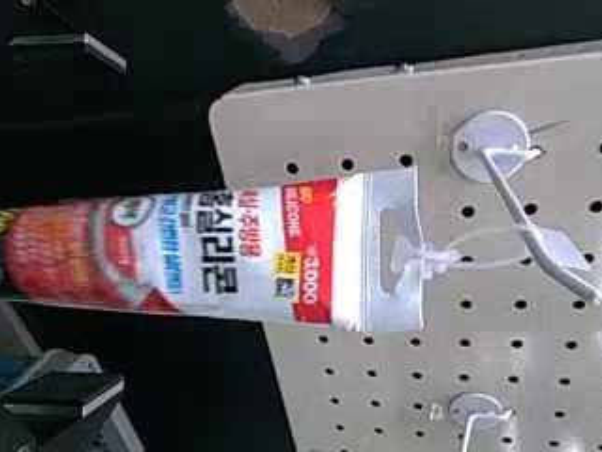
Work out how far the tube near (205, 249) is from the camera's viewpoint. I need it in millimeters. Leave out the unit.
131

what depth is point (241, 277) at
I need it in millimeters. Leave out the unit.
128

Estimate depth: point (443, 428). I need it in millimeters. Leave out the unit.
278

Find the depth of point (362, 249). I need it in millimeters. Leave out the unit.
120

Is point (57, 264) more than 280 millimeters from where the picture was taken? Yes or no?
no

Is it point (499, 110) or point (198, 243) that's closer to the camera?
point (198, 243)

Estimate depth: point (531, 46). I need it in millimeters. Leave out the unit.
198

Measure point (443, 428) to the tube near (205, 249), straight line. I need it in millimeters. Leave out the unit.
237

